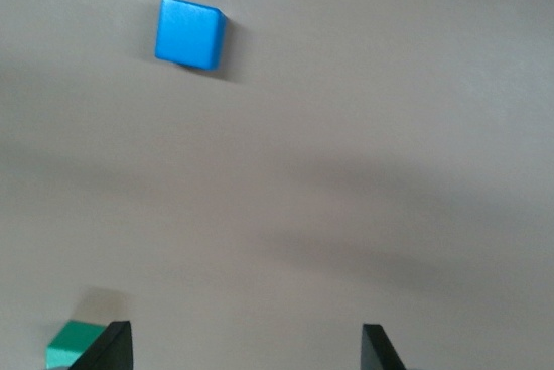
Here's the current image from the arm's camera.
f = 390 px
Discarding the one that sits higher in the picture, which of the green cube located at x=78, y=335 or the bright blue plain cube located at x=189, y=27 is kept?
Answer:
The green cube.
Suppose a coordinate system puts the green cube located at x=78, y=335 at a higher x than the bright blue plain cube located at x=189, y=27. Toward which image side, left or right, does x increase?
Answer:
Left.
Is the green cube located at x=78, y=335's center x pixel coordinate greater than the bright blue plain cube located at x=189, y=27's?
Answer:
No.
